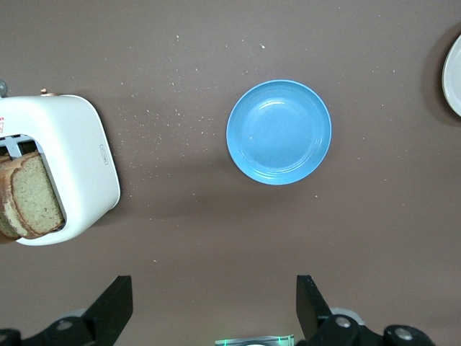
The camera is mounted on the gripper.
Which side should I shove the toaster from, right or left, so it slides out of the frame across the closer side edge? Right
A crop window starts centred on the image; to bring it closer to the toaster, should it slide left or right? Left
